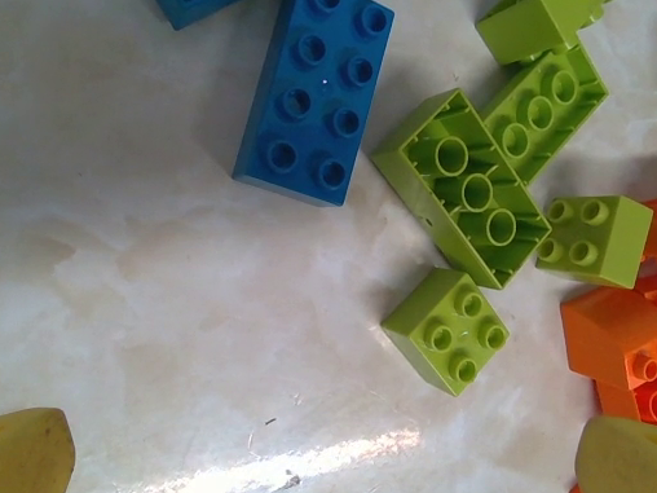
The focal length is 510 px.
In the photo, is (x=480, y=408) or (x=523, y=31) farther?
(x=480, y=408)

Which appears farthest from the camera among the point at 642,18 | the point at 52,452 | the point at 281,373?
the point at 642,18

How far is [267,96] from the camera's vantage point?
0.147m

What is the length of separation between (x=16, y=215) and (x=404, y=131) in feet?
0.390

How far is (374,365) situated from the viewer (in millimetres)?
186

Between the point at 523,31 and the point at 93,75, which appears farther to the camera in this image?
the point at 523,31

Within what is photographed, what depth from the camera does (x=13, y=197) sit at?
5.41 inches

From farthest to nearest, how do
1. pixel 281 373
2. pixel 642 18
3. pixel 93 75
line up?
pixel 642 18, pixel 281 373, pixel 93 75

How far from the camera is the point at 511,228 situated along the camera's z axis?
0.591 ft

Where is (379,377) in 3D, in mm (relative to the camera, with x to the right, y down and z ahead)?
(19, 48, 188)

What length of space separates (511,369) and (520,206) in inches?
2.85

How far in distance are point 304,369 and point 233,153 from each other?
0.076 metres

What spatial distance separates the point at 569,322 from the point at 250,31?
17.4 cm

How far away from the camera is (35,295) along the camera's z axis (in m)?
0.141

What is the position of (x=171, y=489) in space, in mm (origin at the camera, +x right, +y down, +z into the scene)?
(-50, 77, 159)

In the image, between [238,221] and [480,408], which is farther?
[480,408]

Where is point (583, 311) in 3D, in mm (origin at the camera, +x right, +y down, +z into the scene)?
(107, 27, 214)

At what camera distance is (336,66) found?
0.153 metres

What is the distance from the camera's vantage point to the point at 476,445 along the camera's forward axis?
0.683ft

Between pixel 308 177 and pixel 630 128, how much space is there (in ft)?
0.551

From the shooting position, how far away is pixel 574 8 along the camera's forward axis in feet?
0.565

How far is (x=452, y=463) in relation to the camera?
0.204 m

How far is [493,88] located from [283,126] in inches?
3.83
